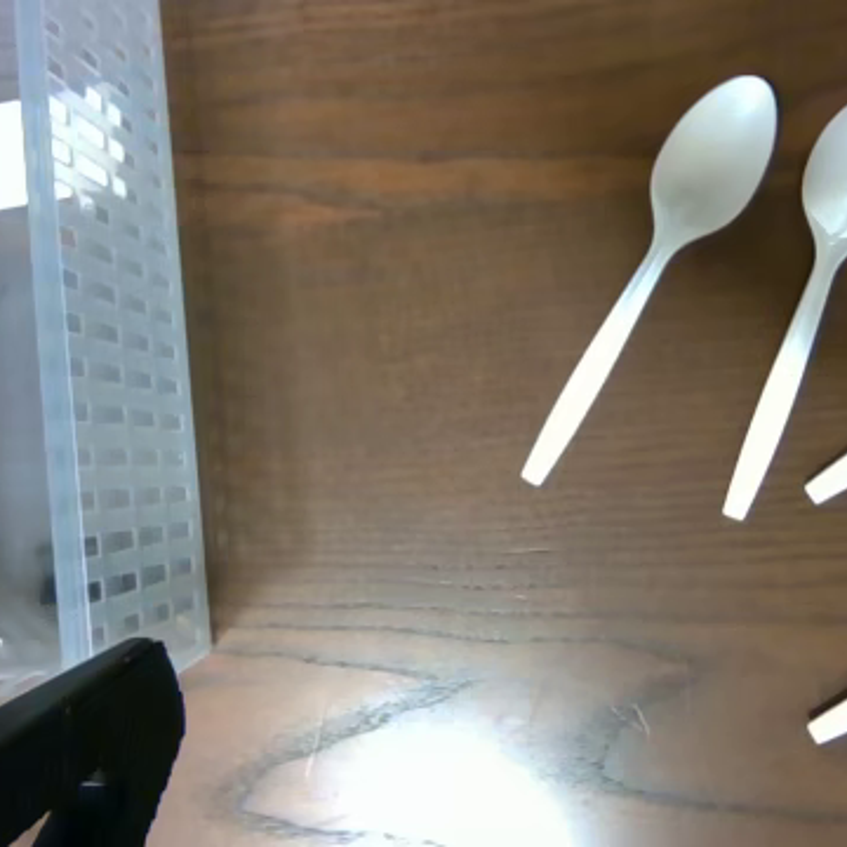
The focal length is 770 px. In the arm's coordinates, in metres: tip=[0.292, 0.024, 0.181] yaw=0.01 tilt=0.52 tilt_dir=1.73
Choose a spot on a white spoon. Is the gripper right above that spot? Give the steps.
White spoon: pixel (714, 154)
Spot straight below the gripper: (569, 558)
Error right in the picture ≈ 0.053 m
Error up in the picture ≈ 0.147 m
Picture right, in the arm's axes = (cos(yaw), sin(yaw)) = (cos(0.01), sin(0.01)) = (1.000, 0.010)
Picture up, in the arm's axes = (-sin(yaw), cos(yaw)) = (-0.010, 1.000)
Move = error right * picture right + error up * picture up = 0.053 * (1.000, 0.010) + 0.147 * (-0.010, 1.000) = (0.052, 0.148) m
New position = tip + move = (0.292, 0.024) + (0.052, 0.148) = (0.344, 0.172) m
Distance to move = sqrt(0.052^2 + 0.148^2) = 0.157 m
Lined up (within 0.02 m)? 0.157 >= 0.02, so no
